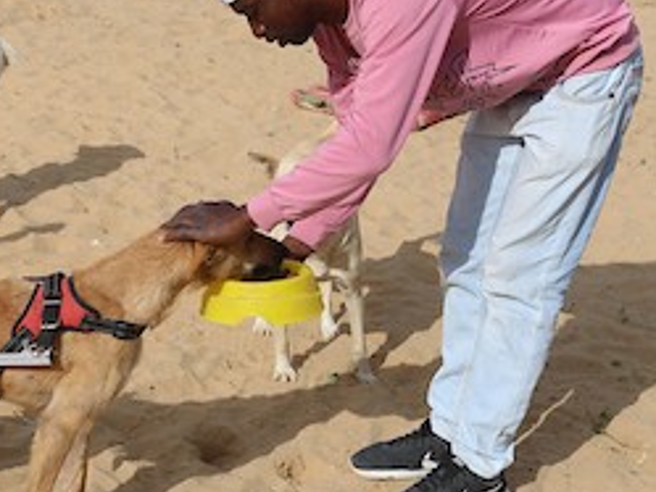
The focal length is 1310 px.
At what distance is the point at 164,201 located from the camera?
23.9ft

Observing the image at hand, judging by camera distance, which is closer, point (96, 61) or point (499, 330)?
point (499, 330)

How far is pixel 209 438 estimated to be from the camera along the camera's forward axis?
4985mm

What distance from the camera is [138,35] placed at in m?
10.3

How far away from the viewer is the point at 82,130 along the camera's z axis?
330 inches

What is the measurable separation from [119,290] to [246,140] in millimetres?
4433

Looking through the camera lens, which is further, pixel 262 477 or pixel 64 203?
pixel 64 203

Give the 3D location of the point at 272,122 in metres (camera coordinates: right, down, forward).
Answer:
(-0.36, -0.81, 8.62)

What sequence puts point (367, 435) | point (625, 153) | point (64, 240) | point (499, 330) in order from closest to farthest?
point (499, 330), point (367, 435), point (64, 240), point (625, 153)

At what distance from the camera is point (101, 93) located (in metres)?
9.02

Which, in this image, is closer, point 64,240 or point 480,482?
point 480,482

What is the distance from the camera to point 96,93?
9019mm

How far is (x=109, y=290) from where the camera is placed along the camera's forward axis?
12.7 ft

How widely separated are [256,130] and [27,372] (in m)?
4.77

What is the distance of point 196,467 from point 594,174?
1.74 m

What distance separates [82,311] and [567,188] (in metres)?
1.50

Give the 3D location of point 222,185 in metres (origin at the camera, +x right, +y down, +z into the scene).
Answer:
(-0.61, -0.35, 7.53)

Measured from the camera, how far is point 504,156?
424 centimetres

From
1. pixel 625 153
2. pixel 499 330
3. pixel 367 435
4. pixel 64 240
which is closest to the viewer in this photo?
pixel 499 330

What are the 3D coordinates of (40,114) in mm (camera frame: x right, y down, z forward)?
(-1930, -882, 8681)

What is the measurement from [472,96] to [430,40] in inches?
18.4

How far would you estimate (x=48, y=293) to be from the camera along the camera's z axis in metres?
3.79

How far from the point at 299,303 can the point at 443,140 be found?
4.97m
